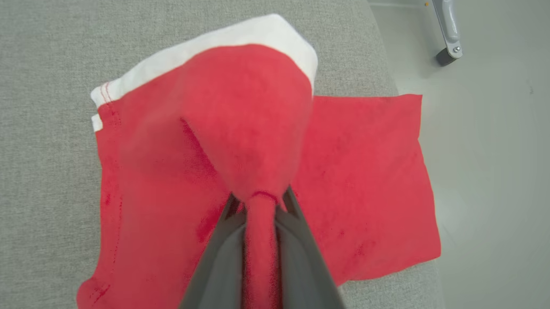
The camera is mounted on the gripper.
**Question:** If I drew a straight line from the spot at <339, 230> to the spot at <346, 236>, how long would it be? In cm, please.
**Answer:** approx. 0.6 centimeters

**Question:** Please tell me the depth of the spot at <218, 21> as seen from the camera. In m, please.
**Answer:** approx. 0.233 meters

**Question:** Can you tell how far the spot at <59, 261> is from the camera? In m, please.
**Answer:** approx. 0.163 meters

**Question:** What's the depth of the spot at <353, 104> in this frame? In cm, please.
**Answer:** approx. 22.7 centimeters

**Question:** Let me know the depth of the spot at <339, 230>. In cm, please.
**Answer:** approx. 19.9 centimeters

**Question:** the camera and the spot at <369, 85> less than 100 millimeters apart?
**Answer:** no

